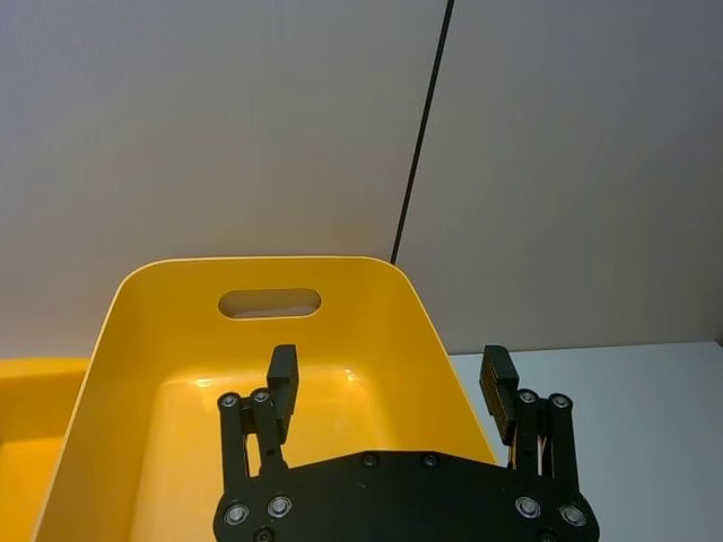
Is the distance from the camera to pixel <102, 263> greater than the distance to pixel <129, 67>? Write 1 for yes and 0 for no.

1

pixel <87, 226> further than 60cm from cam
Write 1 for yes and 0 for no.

0

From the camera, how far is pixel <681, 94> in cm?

30.7cm

